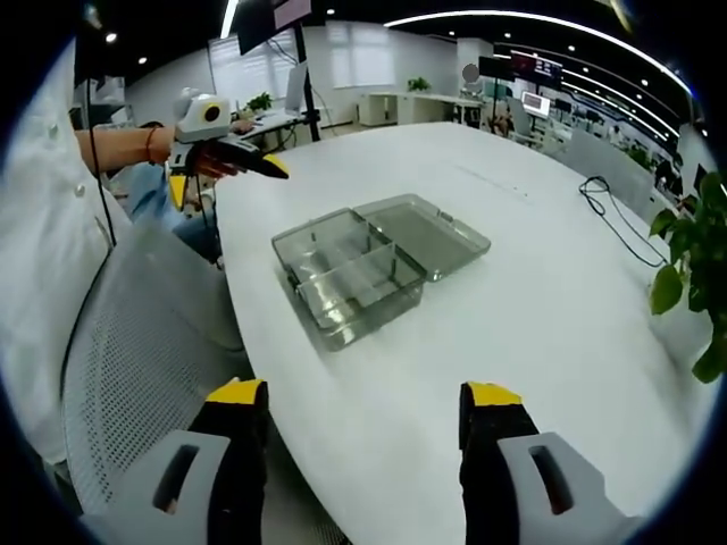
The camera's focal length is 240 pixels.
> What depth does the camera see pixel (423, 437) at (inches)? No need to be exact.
roughly 6 inches
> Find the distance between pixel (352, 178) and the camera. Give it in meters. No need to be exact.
roughly 0.50 meters
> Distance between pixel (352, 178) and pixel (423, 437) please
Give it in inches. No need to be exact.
roughly 20 inches
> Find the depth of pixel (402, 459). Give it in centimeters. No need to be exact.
roughly 15 centimeters
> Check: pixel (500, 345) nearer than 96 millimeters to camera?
no
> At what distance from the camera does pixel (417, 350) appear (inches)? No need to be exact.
roughly 9 inches
